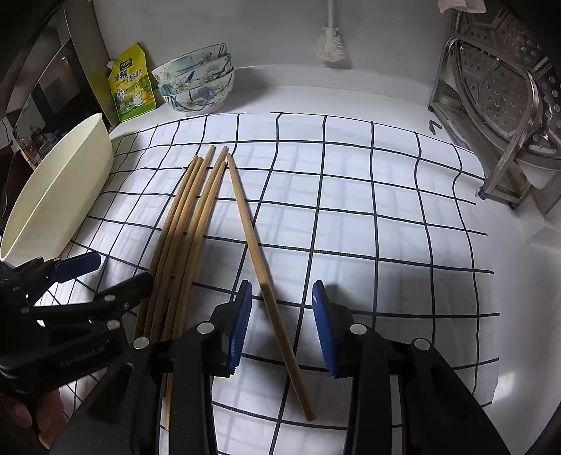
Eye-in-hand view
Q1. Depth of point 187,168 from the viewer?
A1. 210 millimetres.

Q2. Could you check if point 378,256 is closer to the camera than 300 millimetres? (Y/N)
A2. Y.

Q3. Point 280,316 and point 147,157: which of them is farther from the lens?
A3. Point 147,157.

